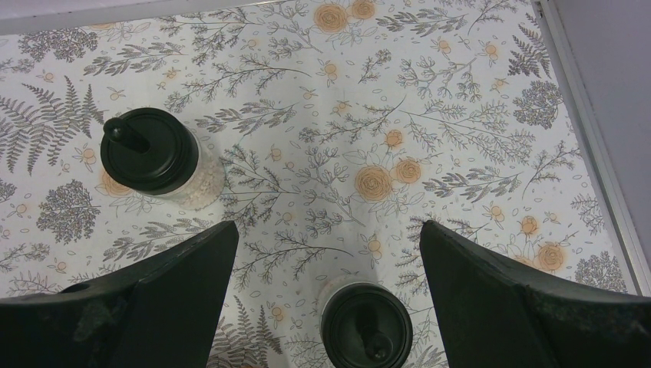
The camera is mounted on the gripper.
The axial distance from the jaws to the black-capped jar at (156,160) is 8.4 cm.
The side-to-side move that centers the gripper on the black-capped jar at (156,160) is 12.2 cm left.
